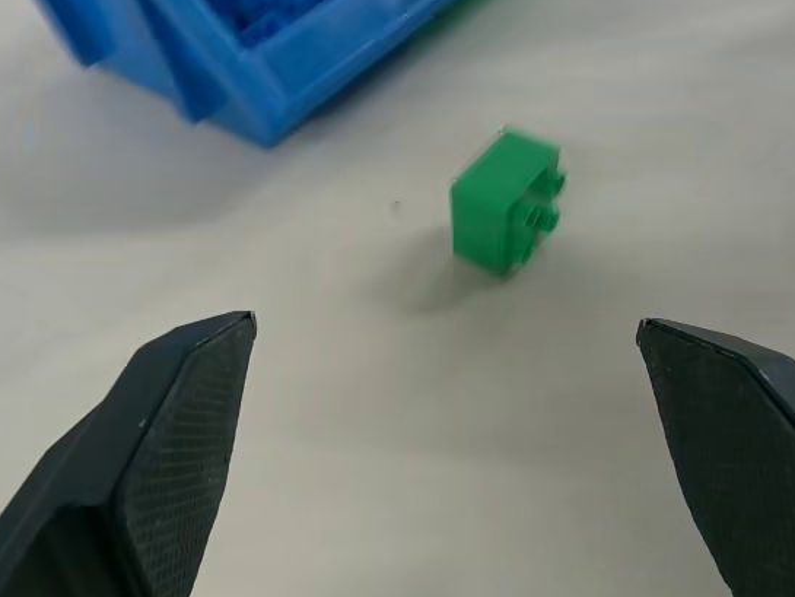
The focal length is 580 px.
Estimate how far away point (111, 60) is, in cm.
28.1
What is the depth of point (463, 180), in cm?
17.6
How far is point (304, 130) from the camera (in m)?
0.247
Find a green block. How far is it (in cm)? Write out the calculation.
Location: (502, 197)
Edge pixels: (475, 263), (537, 139)
Apparent size = √((537 − 475)² + (263 − 139)²) = 139 px
Physical size ≈ 4.3 cm
Distance from the camera = focal length × physical size / apparent size = 580 × 4.3 / 139 = 17.9 cm
